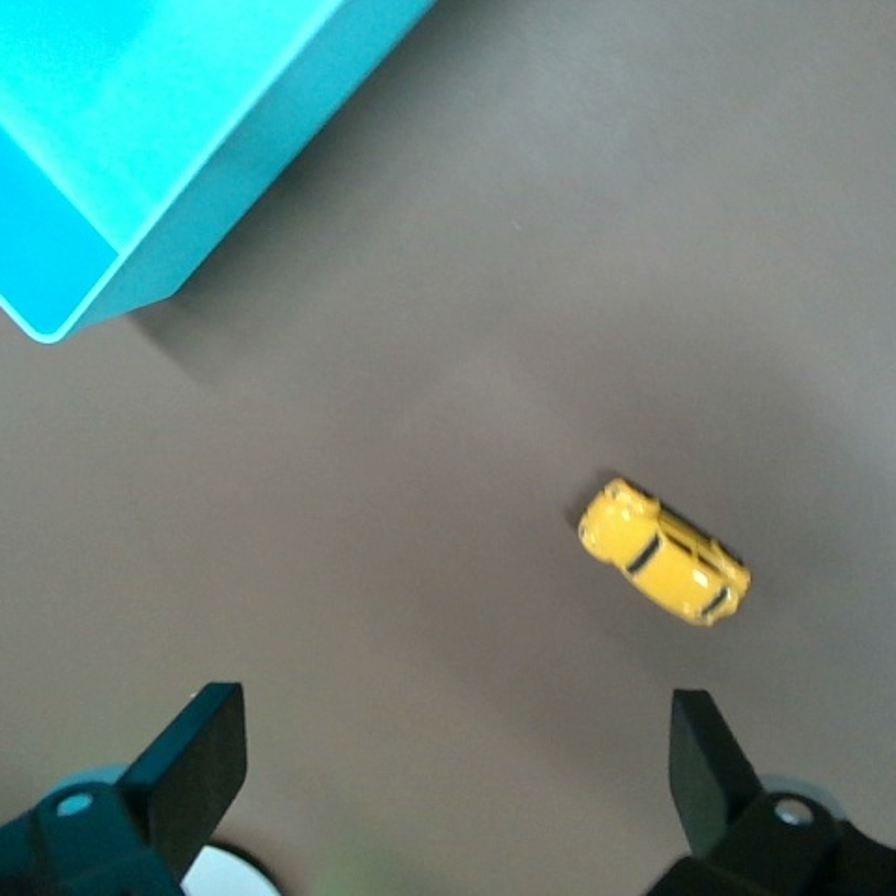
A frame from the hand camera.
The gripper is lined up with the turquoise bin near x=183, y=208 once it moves 5.6 in to the left and 6.4 in up.
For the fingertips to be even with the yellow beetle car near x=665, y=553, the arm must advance 9.9 in.
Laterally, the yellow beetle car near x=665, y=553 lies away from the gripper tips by 4.0 in to the right.
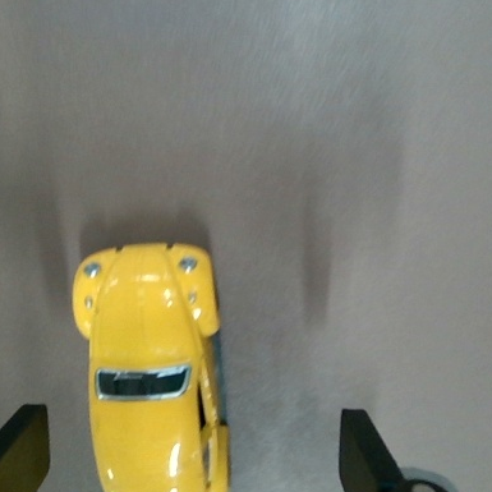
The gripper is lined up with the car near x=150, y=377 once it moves 0.5 in to the left and 0.9 in up.
